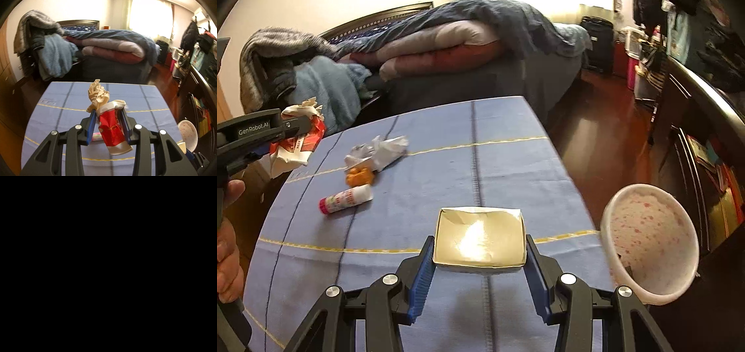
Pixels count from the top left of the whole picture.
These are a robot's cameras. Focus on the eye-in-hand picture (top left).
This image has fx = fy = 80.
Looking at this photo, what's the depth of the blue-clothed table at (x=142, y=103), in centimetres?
31.5 cm
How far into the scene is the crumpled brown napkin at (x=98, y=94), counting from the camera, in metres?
0.126 m
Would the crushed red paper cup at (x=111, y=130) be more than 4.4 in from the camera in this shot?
No
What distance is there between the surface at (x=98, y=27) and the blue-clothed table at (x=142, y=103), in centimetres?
305.2 cm
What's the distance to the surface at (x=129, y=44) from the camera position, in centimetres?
47.1 cm
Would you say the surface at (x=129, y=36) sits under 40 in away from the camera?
Yes
